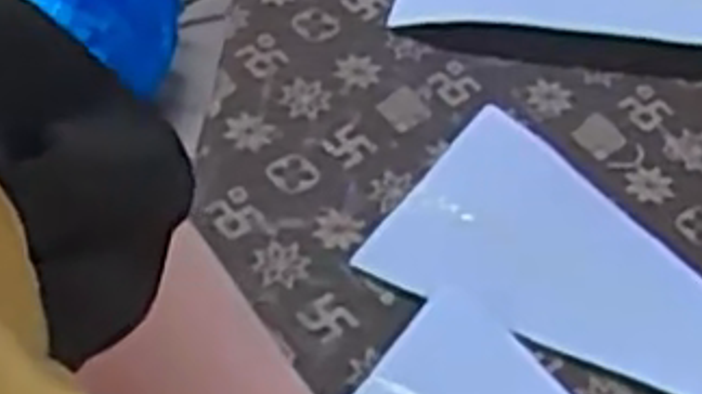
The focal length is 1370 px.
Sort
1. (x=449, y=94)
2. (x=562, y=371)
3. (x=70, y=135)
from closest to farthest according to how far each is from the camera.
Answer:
(x=70, y=135) < (x=562, y=371) < (x=449, y=94)

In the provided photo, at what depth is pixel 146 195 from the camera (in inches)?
10.68

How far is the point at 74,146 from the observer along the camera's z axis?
0.821 feet

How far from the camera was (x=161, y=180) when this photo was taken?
270 mm

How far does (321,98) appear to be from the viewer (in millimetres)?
655

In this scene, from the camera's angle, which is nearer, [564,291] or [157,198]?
[157,198]

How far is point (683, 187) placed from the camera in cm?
63.0

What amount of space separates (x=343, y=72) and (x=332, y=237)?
9.7cm

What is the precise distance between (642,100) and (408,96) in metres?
0.113

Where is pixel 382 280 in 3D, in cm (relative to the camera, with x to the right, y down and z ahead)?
(1.4, 3.6, 59.4)

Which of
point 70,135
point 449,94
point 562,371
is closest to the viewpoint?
point 70,135

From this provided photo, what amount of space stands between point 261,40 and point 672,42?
0.204 m

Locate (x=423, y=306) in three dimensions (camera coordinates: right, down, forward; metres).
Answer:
(0.031, 0.046, 0.588)

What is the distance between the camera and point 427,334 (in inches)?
22.82

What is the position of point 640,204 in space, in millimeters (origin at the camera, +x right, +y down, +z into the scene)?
(133, 4, 626)

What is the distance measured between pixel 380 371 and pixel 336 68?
168 millimetres

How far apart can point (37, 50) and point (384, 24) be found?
43.8 centimetres

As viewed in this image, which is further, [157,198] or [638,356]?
[638,356]

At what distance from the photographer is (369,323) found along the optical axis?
0.586m

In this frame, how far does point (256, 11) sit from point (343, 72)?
0.190 ft

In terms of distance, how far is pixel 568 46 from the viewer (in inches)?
26.22

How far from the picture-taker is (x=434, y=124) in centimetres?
64.6
